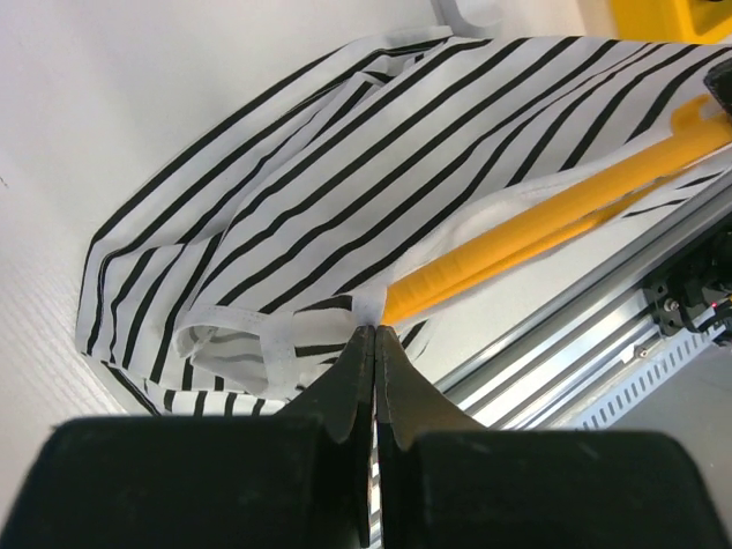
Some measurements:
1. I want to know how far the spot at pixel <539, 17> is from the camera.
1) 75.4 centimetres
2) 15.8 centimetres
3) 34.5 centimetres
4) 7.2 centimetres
3)
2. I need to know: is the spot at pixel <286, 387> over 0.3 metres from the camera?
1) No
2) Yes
1)
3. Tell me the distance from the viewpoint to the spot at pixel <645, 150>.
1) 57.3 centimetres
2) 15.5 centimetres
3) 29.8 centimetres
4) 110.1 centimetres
2)
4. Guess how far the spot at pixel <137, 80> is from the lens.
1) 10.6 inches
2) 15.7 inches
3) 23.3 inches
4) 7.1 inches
1)
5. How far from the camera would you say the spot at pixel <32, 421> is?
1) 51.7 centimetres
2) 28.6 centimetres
2)
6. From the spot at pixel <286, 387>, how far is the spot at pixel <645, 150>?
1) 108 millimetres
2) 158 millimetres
2)
